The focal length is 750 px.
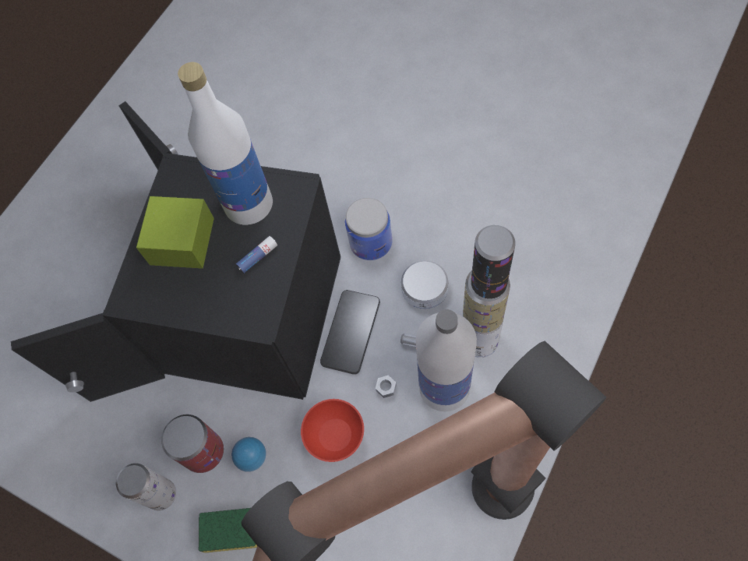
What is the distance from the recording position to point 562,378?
2.384 ft

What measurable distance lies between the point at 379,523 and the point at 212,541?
0.872 feet

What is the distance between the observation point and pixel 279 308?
1076mm

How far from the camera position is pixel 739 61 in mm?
2449

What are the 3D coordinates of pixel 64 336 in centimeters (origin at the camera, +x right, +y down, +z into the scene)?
(-45.3, 8.3, 109.5)

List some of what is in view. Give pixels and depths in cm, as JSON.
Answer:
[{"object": "bottle", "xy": [445, 360], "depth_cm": 105.7}, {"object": "can", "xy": [425, 284], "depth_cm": 134.1}]

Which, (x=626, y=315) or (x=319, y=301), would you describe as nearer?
(x=319, y=301)

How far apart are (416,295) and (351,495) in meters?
0.574

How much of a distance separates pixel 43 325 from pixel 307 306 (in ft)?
1.797

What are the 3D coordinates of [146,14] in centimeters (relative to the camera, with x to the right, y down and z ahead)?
(-83.3, -97.3, 273.8)

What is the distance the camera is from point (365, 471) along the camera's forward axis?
2.652 ft

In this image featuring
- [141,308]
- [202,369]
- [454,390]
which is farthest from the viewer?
[202,369]

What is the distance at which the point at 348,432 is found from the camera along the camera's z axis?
1270 mm

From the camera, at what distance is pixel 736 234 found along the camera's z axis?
2.191 m

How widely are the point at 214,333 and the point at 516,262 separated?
1.949 ft

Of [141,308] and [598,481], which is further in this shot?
[598,481]

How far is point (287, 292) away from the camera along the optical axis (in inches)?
42.74

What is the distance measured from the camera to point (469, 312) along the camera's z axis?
3.785 feet
